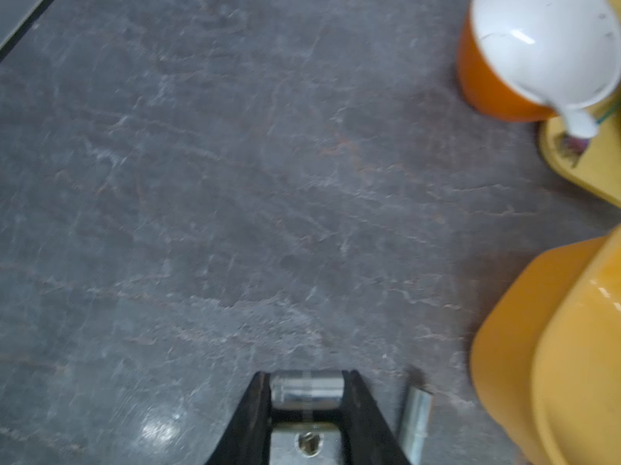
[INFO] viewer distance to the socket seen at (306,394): 8.5 centimetres
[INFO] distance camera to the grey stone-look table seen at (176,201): 19.3 centimetres
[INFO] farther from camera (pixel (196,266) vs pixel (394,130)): pixel (394,130)
